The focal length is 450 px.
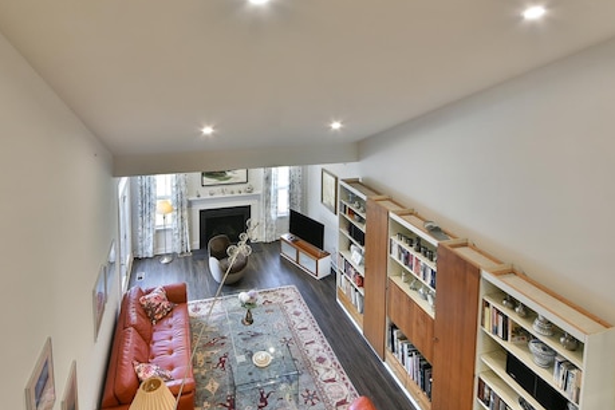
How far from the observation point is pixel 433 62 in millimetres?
3111

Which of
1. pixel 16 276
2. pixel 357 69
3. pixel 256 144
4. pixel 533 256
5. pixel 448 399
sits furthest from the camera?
pixel 256 144

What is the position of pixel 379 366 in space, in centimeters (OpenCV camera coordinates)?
(91, 205, 568)

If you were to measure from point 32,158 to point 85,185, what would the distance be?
1.60 m

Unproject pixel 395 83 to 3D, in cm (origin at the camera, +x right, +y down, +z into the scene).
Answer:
(65, -90, 353)

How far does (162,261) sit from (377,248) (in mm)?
5117

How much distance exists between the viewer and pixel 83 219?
3757 millimetres

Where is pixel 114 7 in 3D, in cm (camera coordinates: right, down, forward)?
(-78, -79, 180)

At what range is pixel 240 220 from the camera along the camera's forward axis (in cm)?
996

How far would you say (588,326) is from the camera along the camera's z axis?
2954 millimetres

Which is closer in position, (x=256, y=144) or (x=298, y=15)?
(x=298, y=15)

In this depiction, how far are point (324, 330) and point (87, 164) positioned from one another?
4.05 meters

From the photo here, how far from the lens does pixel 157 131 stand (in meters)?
4.29

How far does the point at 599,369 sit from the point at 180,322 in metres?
4.67

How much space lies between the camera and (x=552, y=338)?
3.23 meters

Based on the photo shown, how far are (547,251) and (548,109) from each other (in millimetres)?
1035

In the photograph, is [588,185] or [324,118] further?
[324,118]

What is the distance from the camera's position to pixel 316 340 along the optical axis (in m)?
6.20

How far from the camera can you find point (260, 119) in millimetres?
4180

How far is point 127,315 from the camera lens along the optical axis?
5550 mm

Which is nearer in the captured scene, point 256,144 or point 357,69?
point 357,69

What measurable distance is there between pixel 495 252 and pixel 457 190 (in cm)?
76

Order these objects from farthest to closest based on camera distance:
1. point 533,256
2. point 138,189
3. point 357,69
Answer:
point 138,189, point 533,256, point 357,69
